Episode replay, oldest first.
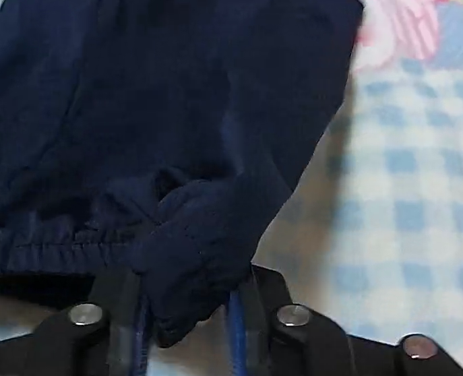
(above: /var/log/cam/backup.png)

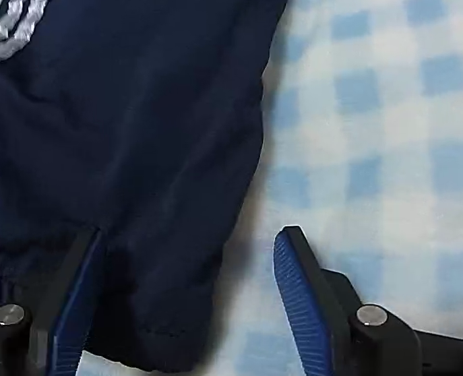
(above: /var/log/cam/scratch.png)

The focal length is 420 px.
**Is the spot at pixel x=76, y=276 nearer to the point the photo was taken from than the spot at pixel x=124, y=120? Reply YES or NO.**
YES

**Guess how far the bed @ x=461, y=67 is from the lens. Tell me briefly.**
The distance between the lens and the bed @ x=461, y=67 is 11.0cm.

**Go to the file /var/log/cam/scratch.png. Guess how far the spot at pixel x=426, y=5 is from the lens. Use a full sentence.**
The camera is separated from the spot at pixel x=426, y=5 by 12.3cm.

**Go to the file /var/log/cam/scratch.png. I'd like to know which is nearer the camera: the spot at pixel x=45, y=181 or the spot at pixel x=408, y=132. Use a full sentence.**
The nearer to the camera, of the spot at pixel x=45, y=181 and the spot at pixel x=408, y=132, is the spot at pixel x=408, y=132.

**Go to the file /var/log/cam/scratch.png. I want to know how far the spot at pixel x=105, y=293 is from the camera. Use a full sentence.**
From where the picture was taken, the spot at pixel x=105, y=293 is about 11.7cm away.

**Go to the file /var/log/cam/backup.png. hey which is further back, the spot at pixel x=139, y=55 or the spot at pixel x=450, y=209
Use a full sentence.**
For the spot at pixel x=139, y=55 versus the spot at pixel x=450, y=209, the deeper object is the spot at pixel x=139, y=55.

